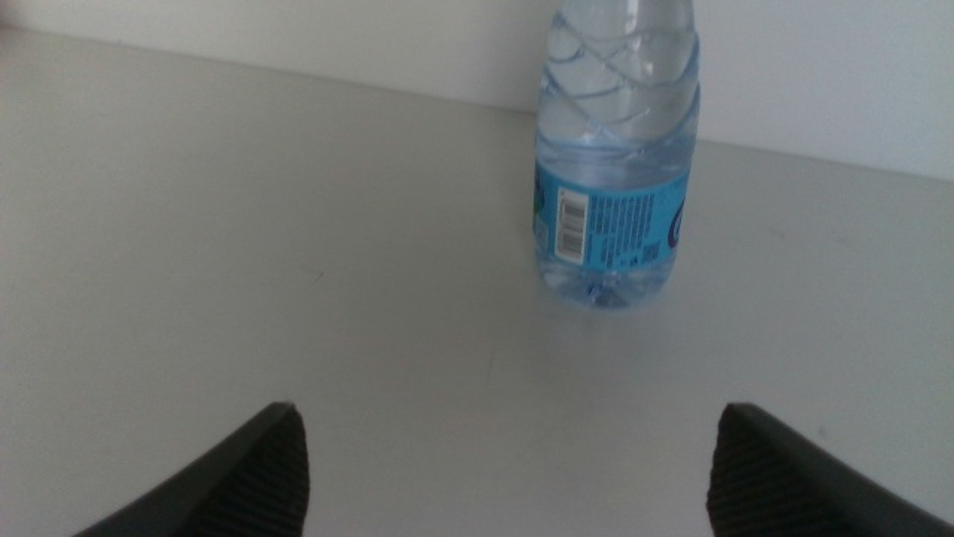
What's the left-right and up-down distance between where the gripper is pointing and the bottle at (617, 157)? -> Right by 51 millimetres, up by 21 millimetres
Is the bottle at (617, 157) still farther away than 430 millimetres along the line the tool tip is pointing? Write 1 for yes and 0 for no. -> 0
